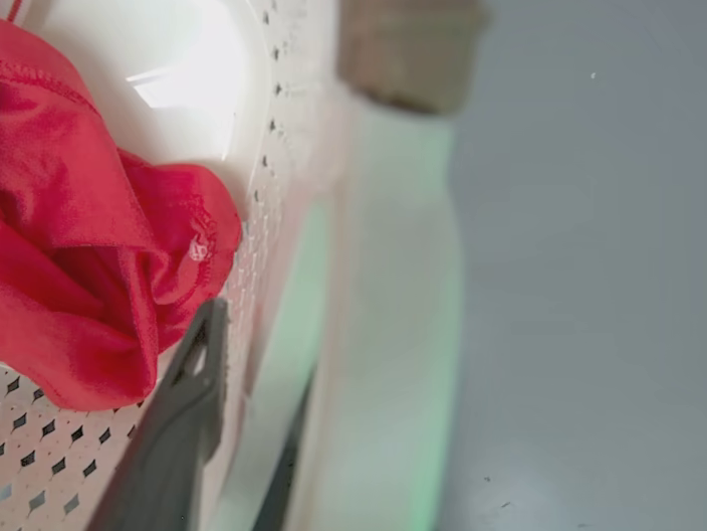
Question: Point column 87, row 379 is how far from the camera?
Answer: Estimated at 15.4 centimeters.

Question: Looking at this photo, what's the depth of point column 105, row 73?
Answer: 18.6 centimeters, roughly.

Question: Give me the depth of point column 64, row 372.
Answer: It's roughly 14.8 centimeters from the lens.

